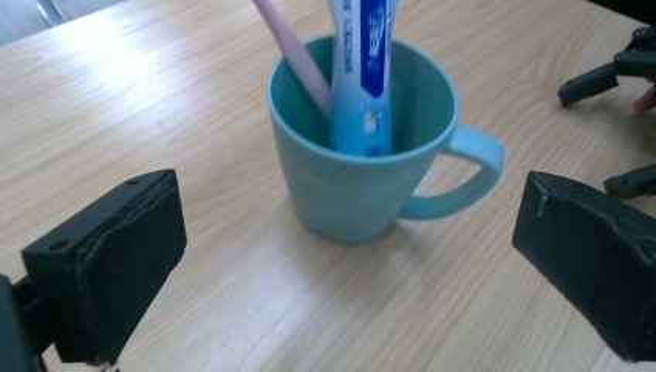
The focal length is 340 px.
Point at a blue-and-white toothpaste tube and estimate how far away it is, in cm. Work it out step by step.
Position in the image: (361, 86)
Edge pixels: (333, 78), (389, 78)
Size in the image = 389 - 333 = 56 px
Physical size ≈ 2.5 cm
Distance from the camera = focal length · physical size / size in the image = 340 · 2.5 / 56 = 15.2 cm
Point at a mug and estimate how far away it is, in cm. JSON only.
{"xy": [364, 166], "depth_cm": 13.8}
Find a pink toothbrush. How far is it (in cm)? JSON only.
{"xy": [299, 62], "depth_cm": 16.4}
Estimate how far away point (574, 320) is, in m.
0.200
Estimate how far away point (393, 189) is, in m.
0.160
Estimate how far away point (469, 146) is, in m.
0.151
